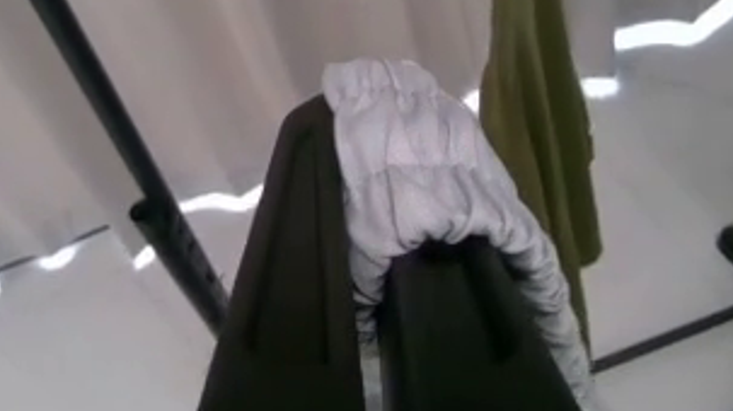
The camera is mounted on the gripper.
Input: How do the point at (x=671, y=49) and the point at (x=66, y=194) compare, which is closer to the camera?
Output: It looks like the point at (x=66, y=194) is nearer.
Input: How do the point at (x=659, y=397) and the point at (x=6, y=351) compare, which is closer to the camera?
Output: It looks like the point at (x=659, y=397) is nearer.
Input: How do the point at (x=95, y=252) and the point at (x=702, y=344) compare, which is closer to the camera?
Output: It looks like the point at (x=702, y=344) is nearer.
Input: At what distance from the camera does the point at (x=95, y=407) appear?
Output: Its depth is about 1.4 m.
